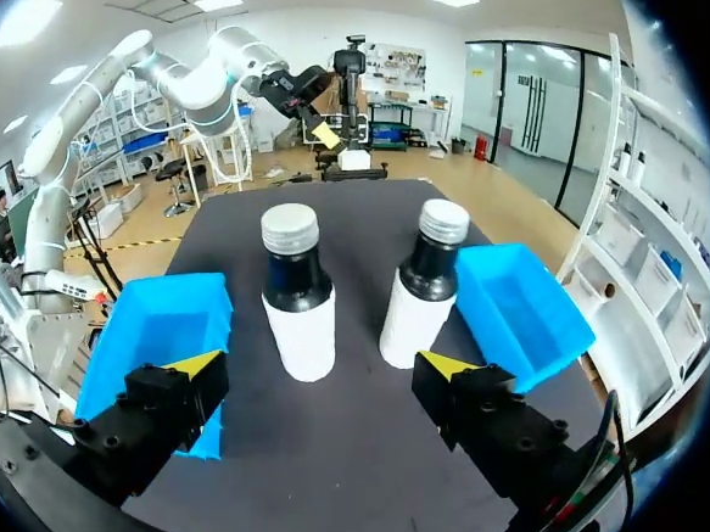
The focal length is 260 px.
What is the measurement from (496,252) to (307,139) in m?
3.559

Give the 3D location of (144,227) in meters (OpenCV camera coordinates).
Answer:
(-1.944, -0.369, 1.788)

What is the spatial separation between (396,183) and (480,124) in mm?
4308

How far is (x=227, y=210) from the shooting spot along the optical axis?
56.6 cm

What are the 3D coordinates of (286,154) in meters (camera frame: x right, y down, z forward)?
(-0.940, -1.594, 3.318)

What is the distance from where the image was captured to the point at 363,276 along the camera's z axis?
1.378 ft

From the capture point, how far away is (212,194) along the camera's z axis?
91.26 inches

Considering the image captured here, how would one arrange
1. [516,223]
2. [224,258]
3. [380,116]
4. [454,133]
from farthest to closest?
[454,133]
[380,116]
[516,223]
[224,258]

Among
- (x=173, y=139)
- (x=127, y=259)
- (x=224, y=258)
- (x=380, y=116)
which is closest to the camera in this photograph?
(x=224, y=258)

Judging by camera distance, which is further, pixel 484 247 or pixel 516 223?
pixel 516 223

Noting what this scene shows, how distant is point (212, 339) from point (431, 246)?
232mm

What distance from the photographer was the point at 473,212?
2259mm

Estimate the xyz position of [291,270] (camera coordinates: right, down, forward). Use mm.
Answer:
(-44, 3, 175)

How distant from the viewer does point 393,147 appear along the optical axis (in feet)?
11.987

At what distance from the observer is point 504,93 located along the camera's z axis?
2.903 m

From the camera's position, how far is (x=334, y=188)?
0.682m

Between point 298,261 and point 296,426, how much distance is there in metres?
0.186

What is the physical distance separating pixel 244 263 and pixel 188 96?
343 millimetres

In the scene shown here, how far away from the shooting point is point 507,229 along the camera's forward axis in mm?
2079

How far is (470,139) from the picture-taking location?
4.061 metres

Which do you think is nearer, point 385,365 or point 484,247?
point 385,365

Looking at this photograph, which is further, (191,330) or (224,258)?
(224,258)

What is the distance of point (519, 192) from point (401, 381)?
3.466 m
